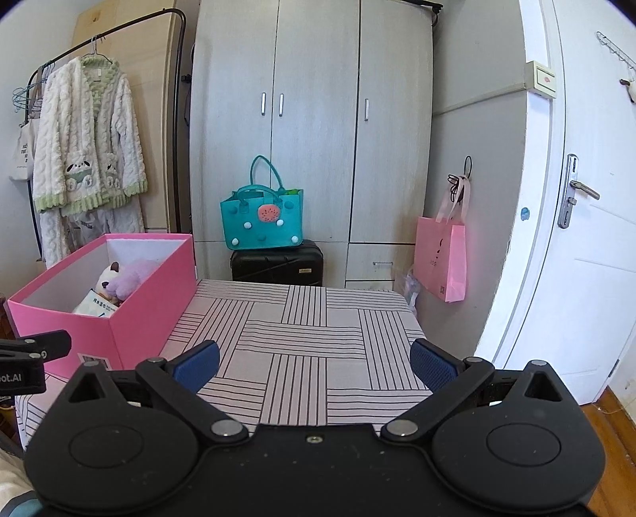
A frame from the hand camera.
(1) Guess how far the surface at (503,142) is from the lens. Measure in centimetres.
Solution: 67.2 cm.
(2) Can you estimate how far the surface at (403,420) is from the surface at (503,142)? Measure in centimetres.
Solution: 91.5 cm.
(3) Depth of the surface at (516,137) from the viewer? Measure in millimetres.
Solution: 603 mm.
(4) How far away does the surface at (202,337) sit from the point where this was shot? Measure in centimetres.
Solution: 40.9 cm.
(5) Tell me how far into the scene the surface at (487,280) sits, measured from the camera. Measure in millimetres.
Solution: 790 mm.
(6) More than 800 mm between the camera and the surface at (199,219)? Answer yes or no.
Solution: Yes.
